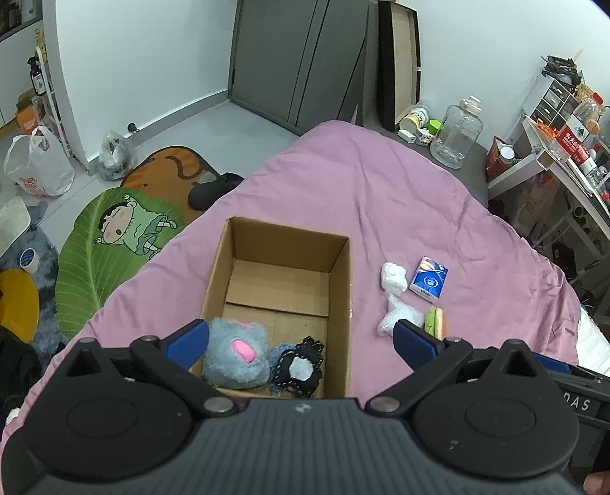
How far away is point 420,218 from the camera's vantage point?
0.516 meters

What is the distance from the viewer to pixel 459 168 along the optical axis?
72.7 centimetres

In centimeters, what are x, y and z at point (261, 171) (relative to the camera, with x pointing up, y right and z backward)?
(15.7, -7.7, -51.7)

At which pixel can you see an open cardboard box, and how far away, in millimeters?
[341, 266], 349 millimeters

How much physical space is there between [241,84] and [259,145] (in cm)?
45.7

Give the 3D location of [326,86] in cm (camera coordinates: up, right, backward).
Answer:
(76.0, 11.1, -112.0)

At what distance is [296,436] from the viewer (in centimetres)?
5.0

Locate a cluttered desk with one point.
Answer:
(564, 160)

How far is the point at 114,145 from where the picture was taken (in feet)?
2.927

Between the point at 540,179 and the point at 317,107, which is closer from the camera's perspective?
the point at 540,179

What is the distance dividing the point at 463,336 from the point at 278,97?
4.486 ft

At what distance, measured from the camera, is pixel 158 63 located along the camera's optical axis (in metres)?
0.922

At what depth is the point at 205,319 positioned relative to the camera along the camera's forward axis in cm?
27.4

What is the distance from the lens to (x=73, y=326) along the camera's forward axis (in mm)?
648

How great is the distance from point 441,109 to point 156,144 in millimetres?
1258

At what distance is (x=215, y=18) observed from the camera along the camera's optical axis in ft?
3.165

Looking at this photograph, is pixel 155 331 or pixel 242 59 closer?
pixel 155 331

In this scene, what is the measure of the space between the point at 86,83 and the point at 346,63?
41.86 inches

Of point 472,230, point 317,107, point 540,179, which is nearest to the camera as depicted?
point 472,230
